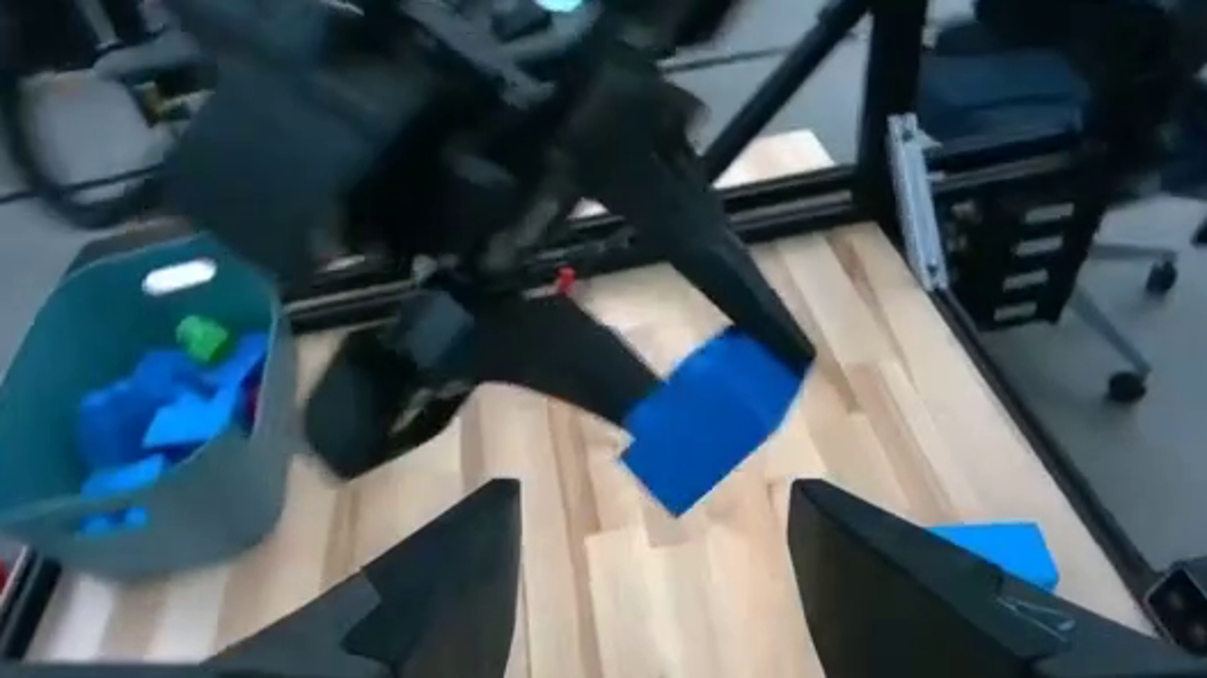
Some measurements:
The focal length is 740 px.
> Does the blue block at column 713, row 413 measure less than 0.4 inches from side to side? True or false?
False
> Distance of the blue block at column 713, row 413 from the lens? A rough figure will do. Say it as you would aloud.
Six inches
